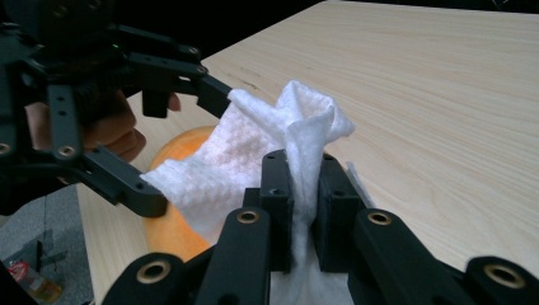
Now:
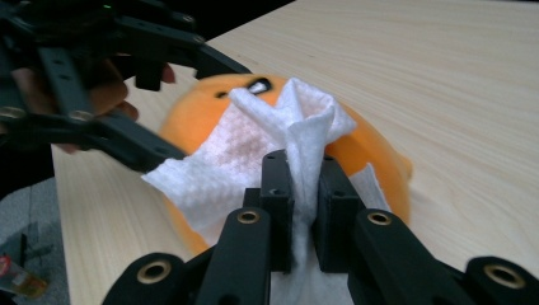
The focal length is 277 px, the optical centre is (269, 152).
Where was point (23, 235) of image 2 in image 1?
[39, 242]
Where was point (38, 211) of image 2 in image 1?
[53, 219]
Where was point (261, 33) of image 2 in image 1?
[262, 46]
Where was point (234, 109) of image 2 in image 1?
moved
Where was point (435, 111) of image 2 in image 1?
[421, 118]
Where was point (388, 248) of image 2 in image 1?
on the gripper
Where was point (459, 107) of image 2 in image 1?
[443, 114]
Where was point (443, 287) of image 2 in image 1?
on the gripper
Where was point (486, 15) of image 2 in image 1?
[473, 26]
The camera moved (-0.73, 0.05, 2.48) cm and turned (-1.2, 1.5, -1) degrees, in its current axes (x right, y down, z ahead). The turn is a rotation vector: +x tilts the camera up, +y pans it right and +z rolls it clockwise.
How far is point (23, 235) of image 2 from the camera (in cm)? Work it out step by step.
Same point in image 1: (39, 242)
Lens distortion: small
Corrected for the turn = (39, 242) rotated by (1.2, -1.5, 1) degrees = (27, 233)
Disparity in x = 27 − 23 = 4 px, too small to triangulate
Depth ≈ 120.0 cm
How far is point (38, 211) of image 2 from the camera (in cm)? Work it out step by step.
Same point in image 1: (53, 219)
Lens distortion: small
Corrected for the turn = (53, 219) rotated by (1.2, -1.5, 1) degrees = (41, 210)
Disparity in x = 41 − 38 = 3 px, too small to triangulate
Depth ≈ 131.6 cm
